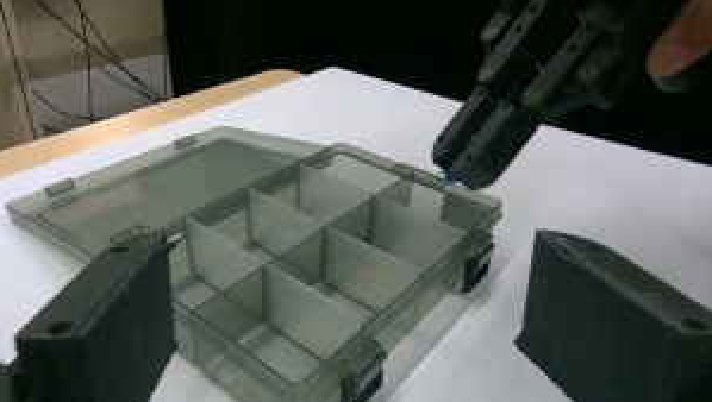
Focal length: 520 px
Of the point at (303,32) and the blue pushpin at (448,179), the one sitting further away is the point at (303,32).
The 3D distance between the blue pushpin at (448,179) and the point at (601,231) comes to 19.9 centimetres.
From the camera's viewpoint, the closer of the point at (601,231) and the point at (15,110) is the point at (601,231).
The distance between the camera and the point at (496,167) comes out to 24.0 centimetres.
